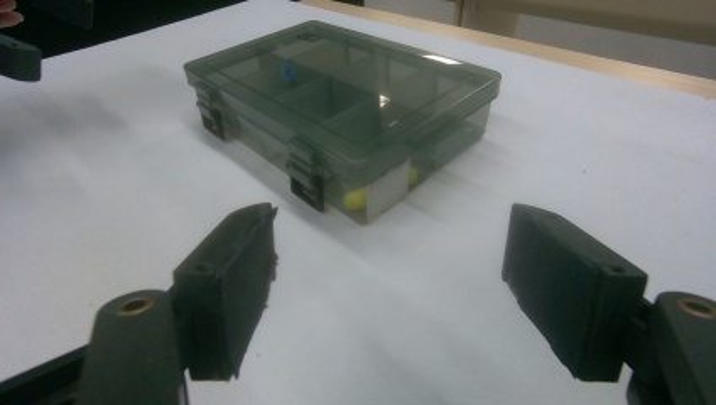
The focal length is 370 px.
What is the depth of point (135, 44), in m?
0.462
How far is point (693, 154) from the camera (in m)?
0.240
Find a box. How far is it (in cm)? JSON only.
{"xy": [357, 108], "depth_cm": 22.6}
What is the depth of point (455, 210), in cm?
21.7
